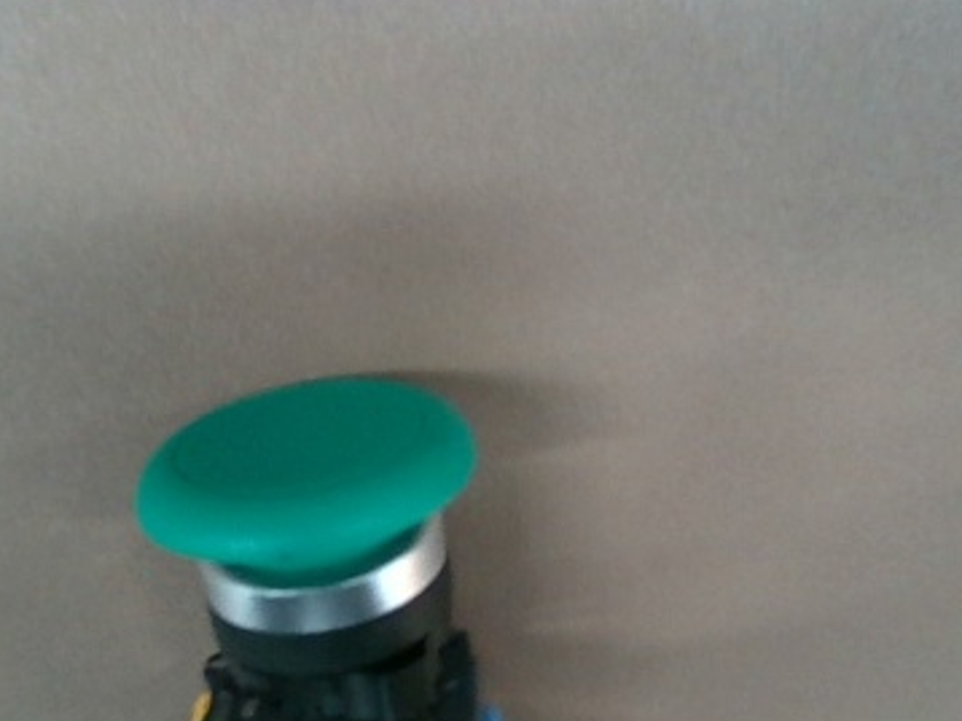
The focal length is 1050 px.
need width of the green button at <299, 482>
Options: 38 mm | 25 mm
38 mm
